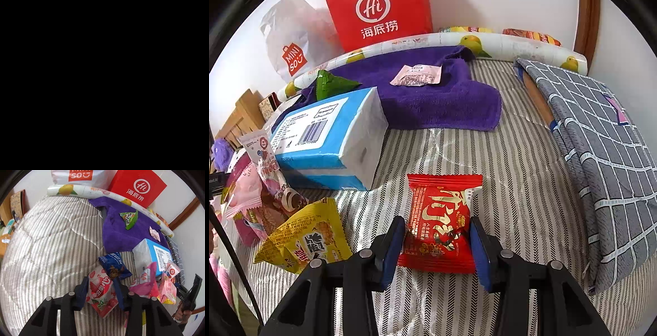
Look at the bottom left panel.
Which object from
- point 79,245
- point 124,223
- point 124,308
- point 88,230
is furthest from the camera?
point 124,223

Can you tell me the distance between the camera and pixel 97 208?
23.7 centimetres

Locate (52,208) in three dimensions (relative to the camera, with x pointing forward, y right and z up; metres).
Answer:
(0.172, -0.149, 0.155)

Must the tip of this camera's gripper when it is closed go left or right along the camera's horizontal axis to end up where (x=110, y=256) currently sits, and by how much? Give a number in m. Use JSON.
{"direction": "right", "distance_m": 0.019}

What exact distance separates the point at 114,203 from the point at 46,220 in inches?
9.74

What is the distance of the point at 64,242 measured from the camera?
147mm

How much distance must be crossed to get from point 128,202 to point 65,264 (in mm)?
328

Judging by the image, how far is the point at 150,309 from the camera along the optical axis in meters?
0.05

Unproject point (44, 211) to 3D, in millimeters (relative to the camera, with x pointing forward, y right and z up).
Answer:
(157, -172, 144)

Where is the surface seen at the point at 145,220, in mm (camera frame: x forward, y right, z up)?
(309, 215, 189)

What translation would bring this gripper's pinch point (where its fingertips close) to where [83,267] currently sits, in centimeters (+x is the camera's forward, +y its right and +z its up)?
(1.0, -3.3, 1.8)

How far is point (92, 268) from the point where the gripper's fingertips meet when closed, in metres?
0.03

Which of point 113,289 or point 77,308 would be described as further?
point 113,289

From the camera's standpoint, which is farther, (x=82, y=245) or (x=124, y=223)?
(x=124, y=223)

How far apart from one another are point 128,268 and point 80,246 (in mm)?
118

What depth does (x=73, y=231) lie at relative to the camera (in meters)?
0.17

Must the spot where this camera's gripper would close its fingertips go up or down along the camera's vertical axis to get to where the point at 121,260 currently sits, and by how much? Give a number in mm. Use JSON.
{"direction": "up", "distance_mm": 31}

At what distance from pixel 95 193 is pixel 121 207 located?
11.9 cm

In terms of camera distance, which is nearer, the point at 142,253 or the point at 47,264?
the point at 47,264

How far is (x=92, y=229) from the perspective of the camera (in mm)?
186

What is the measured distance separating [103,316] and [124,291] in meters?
0.06

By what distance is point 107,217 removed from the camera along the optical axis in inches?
6.53

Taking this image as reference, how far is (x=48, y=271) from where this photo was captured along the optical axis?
0.11 meters

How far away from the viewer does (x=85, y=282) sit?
104 mm

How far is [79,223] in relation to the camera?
18.0 cm

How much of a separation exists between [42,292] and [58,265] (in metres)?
0.06

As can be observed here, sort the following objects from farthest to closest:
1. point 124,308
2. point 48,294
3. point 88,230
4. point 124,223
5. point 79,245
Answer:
point 124,223
point 88,230
point 79,245
point 48,294
point 124,308
